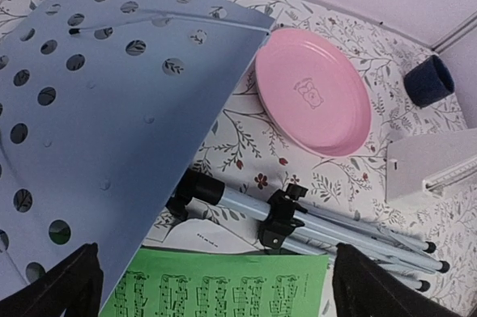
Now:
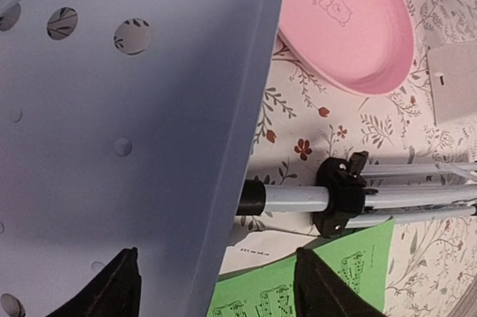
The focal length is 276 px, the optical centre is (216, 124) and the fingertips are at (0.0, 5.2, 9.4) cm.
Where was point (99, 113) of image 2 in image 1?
[142, 99]
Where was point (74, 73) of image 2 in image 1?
[135, 75]
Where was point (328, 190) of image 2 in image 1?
[270, 205]
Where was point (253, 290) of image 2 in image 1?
[198, 272]
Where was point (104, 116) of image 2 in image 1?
[144, 102]
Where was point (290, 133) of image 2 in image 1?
[254, 167]
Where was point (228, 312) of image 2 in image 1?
[174, 283]
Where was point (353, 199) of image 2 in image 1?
[286, 211]
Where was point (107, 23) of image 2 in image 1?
[160, 56]
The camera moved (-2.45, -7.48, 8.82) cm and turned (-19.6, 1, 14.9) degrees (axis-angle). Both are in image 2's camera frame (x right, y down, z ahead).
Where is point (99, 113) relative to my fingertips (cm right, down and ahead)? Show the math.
In image 1: (142, 99)
Lens distortion: small
With the camera's turn undone = (142, 99) rotated by (19.6, -1, -14.9) degrees = (113, 21)
Disparity in y = 21 − 113 = -92 px
Pixels from centre = 21 − 124 = -103 px
Depth = (focal length × move down − pixels from centre × move ahead) / disparity = (276 × (-7.48) − (-103) × 8.82) / (-92) = (-2064.48 − (-908.46)) / (-92) = -1156.02 / (-92) = 12.6 cm
Right of the camera ≈ -5.6 cm
Down from the camera ≈ -0.5 cm
Offset = (right, down, depth) − fingertips = (-5.6, -0.5, 12.6) − (0.0, 5.2, 9.4) = (-5.6, -5.7, 3.2) cm
Between the fingers? no
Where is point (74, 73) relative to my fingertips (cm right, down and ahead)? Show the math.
In image 1: (135, 75)
Lens distortion: large, but it mostly cancels out here
With the camera's turn undone = (135, 75) rotated by (19.6, -1, -14.9) degrees = (96, -5)
Disparity in y = -5 − 73 = -78 px
Pixels from centre = -5 − 124 = -129 px
Depth = (focal length × move down − pixels from centre × move ahead) / disparity = (276 × (-7.48) − (-129) × 8.82) / (-78) = (-2064.48 − (-1137.78)) / (-78) = -926.7 / (-78) = 11.9 cm
Right of the camera ≈ -6.8 cm
Down from the camera ≈ -2.4 cm
Offset = (right, down, depth) − fingertips = (-6.8, -2.4, 11.9) − (0.0, 5.2, 9.4) = (-6.8, -7.6, 2.5) cm
Between the fingers? no
